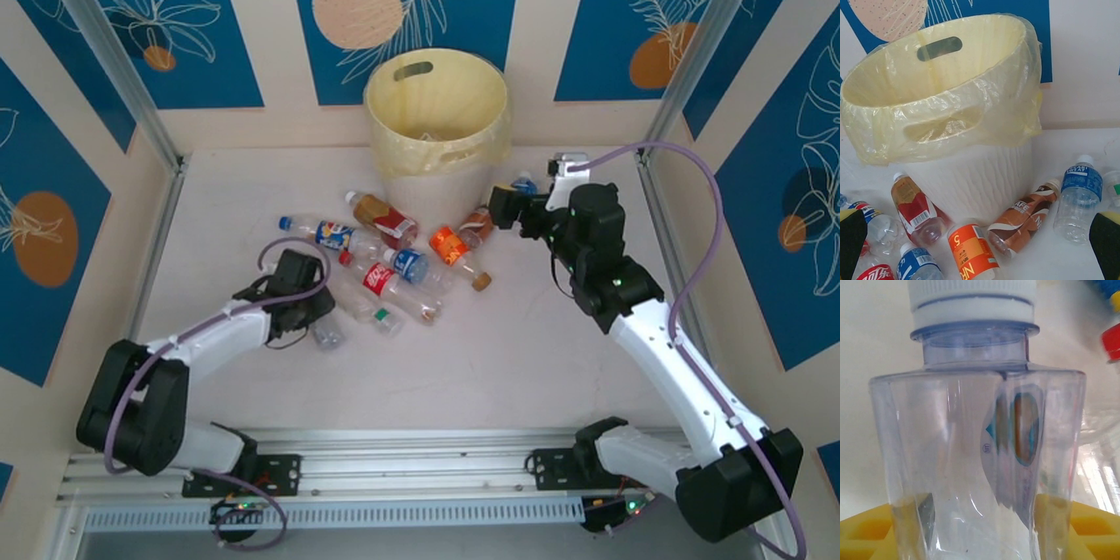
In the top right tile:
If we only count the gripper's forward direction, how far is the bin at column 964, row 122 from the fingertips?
154 millimeters
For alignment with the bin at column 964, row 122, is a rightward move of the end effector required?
no
